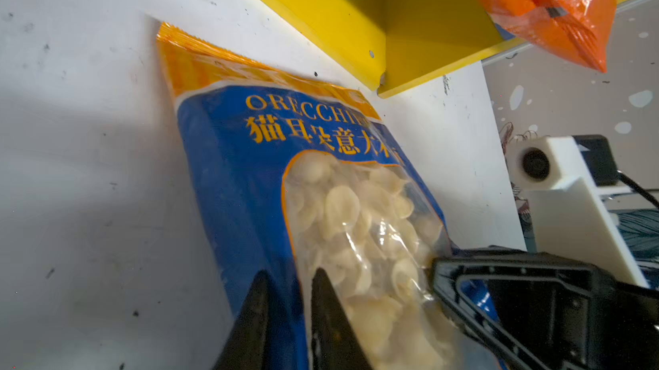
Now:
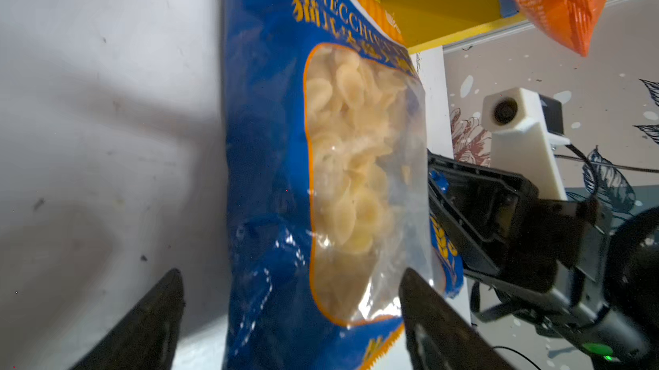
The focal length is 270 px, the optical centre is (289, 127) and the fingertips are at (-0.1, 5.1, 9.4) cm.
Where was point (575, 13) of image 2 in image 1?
[573, 32]
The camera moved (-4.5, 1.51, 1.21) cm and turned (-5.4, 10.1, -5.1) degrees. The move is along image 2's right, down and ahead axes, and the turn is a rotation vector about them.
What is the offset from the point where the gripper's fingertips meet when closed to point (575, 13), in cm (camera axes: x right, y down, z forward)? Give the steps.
In image 1: (573, 32)
Lens distortion: small
With the camera's turn undone = (573, 32) rotated by (5.4, -10.1, 5.1) degrees = (501, 40)
Disparity in x = 501 - 575 = -74 px
Pixels from centre = 501 - 289 = 212 px
Depth = (focal length · move right - pixels from centre · move ahead) / disparity = (270 · (-4.5) - 212 · 1.21) / (-74) = (-1215 - 256.52) / (-74) = -1471.52 / (-74) = 19.9 cm
Right of the camera ≈ 21.2 cm
Down from the camera ≈ -7.9 cm
From the fingertips = (right, down, depth) - fingertips = (21.2, -7.9, 19.9) - (-0.1, 5.1, 9.4) = (21.3, -13.0, 10.5) cm
Between the fingers? no
